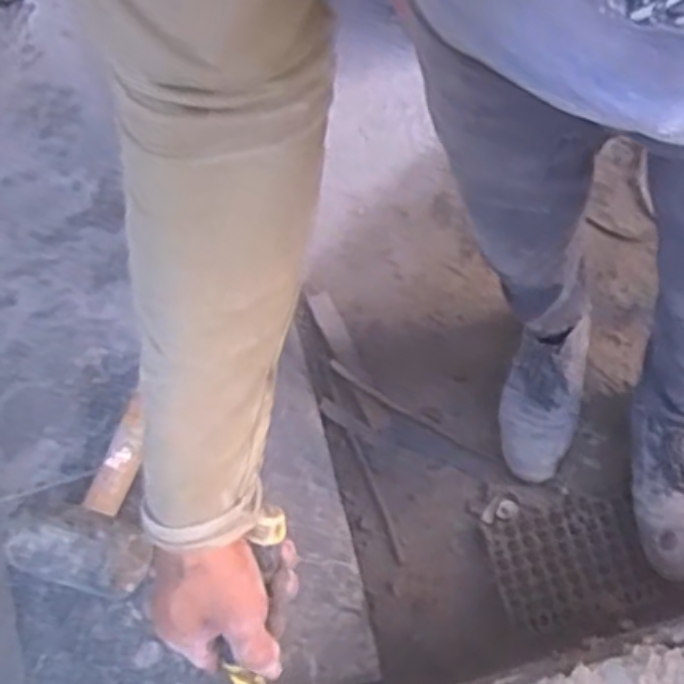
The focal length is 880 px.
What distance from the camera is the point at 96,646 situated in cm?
74.0

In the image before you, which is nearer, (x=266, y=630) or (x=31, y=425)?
(x=266, y=630)

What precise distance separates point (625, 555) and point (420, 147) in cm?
77.0

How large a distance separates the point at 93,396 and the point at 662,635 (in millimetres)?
541

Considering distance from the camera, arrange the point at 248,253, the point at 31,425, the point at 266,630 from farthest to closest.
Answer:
the point at 31,425
the point at 266,630
the point at 248,253

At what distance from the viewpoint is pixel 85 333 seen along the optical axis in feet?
2.802

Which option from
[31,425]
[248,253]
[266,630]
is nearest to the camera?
[248,253]

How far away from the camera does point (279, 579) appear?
54.9cm

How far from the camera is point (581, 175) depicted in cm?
83.8

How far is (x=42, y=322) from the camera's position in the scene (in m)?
0.868

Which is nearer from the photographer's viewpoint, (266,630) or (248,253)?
(248,253)

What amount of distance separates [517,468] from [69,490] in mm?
674

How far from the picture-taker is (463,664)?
4.089 feet

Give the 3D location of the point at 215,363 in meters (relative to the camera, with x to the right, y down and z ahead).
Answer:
(-0.063, 0.013, 0.466)

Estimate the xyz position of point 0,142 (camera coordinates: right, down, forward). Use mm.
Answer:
(-333, -192, 954)

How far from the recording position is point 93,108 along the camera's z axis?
91.5 cm

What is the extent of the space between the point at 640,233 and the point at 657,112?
948 millimetres

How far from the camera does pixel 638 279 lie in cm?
140.5

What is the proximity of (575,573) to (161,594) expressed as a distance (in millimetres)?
838

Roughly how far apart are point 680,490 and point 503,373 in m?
0.365

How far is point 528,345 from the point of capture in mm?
1308

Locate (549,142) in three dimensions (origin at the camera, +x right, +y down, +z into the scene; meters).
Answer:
(0.170, -0.160, 0.725)
